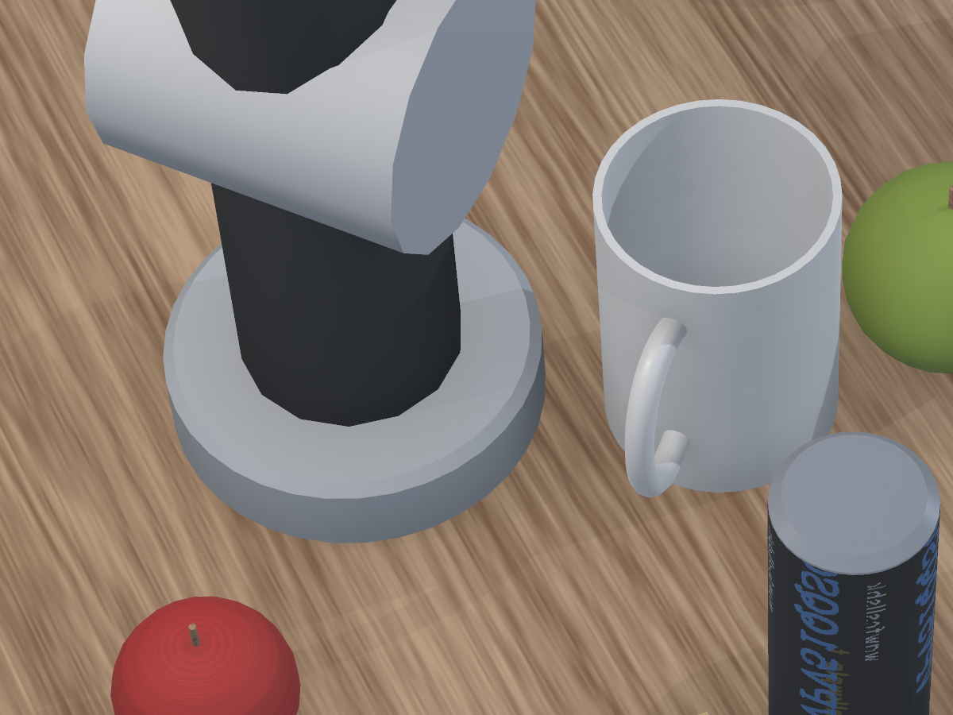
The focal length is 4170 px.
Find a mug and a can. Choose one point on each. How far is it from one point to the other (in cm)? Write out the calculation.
Mug: at (724, 346), depth ≈ 138.1 cm
Can: at (851, 578), depth ≈ 127.3 cm
Offset across the image ≈ 7.8 cm
Depth offset = 138.1 − 127.3 = 10.8 cm
Distance = √(offset across the image² + depth offset²) = √(7.8² + 10.8²) = 13.3 cm
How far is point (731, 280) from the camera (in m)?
1.482
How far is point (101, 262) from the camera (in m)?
1.526
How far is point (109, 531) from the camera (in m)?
1.455
